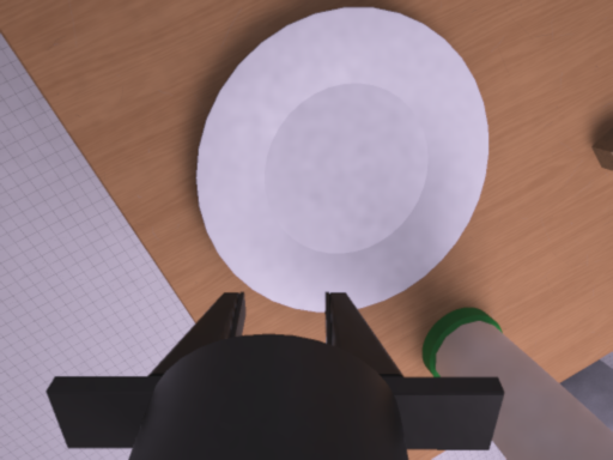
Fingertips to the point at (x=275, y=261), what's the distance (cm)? 25.7 cm
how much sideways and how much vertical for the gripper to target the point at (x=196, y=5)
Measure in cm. Left by 7.3 cm; up by 7.4 cm
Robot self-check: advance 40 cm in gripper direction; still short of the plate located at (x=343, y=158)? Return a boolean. False
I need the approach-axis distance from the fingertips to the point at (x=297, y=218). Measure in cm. 23.9 cm
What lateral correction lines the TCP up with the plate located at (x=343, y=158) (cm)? Right by 3.5 cm
